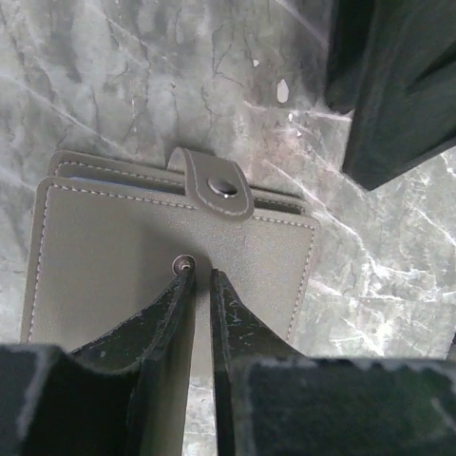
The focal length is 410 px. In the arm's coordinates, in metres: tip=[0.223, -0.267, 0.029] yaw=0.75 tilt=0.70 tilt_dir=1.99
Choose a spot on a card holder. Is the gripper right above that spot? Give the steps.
Card holder: at (121, 220)
Where the gripper would land: (191, 261)
Offset right in the image ≈ -0.027 m
Offset up in the image ≈ 0.022 m
Image right, in the arm's axes = (cos(yaw), sin(yaw)) = (cos(0.75), sin(0.75)) = (0.732, 0.682)
Image up, in the arm's axes = (-sin(yaw), cos(yaw)) = (-0.682, 0.732)
Move = offset right * image right + offset up * image up = -0.027 * (0.732, 0.682) + 0.022 * (-0.682, 0.732) = (-0.035, -0.002) m
Target = tip + move = (0.223, -0.267) + (-0.035, -0.002) = (0.188, -0.269) m
Length of the move = sqrt((-0.035)^2 + (-0.002)^2) = 0.035 m
Lined up (within 0.02 m)? 0.035 >= 0.02, so no
